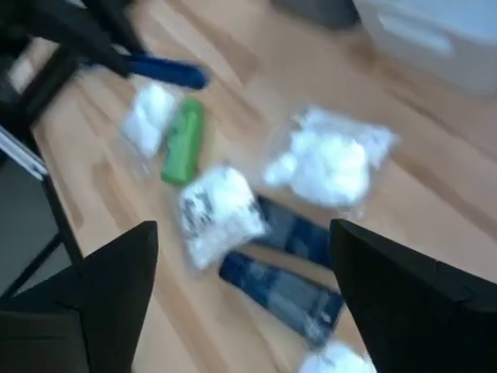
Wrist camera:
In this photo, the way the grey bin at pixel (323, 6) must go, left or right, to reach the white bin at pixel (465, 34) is right.
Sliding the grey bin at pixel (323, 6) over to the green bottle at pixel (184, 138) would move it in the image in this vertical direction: down.
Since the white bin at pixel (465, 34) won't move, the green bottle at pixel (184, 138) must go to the right in the image to meet it.
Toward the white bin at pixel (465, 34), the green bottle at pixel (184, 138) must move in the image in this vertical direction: up.
